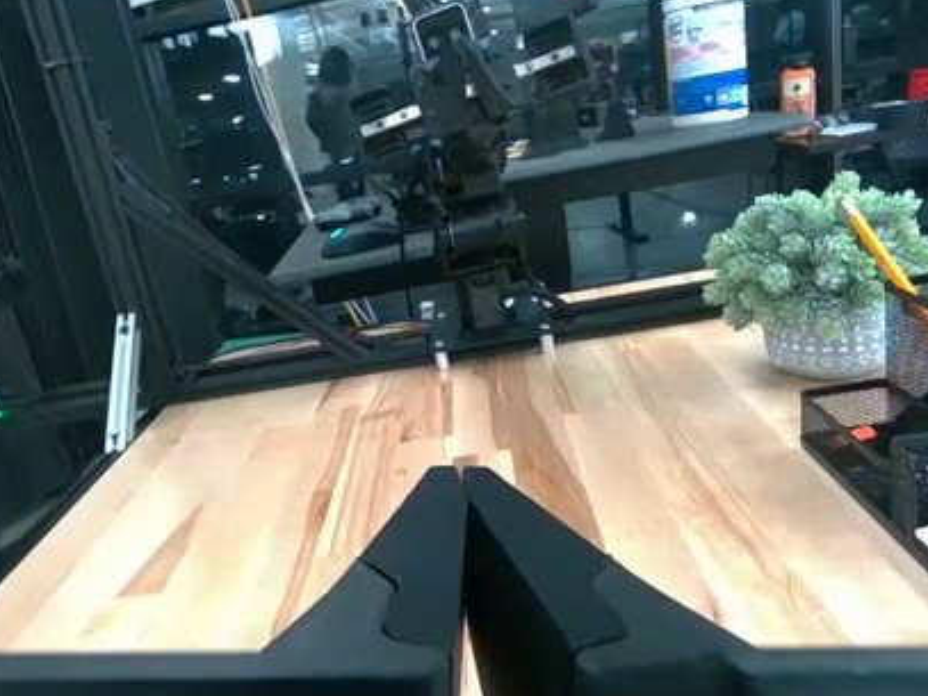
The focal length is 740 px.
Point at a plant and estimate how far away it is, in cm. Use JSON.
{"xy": [799, 274], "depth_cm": 50.2}
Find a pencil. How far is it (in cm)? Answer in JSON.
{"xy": [874, 247], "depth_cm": 46.0}
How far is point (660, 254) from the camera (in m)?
3.032
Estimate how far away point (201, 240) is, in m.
0.735
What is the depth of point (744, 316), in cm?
54.9
